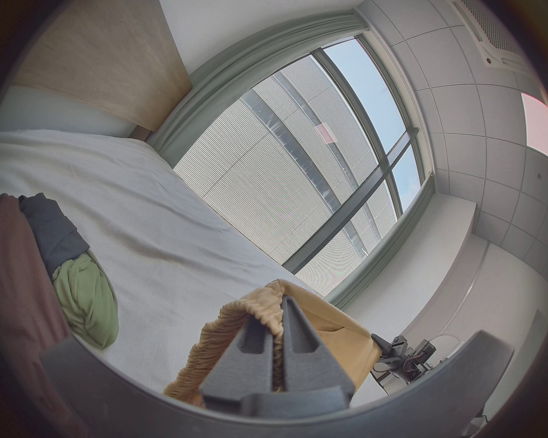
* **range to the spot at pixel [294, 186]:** 1.27 metres.
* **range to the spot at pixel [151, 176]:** 0.53 metres.
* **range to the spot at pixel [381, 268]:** 1.68 metres.
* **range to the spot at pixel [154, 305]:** 0.21 metres.
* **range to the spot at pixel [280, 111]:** 1.02 metres.
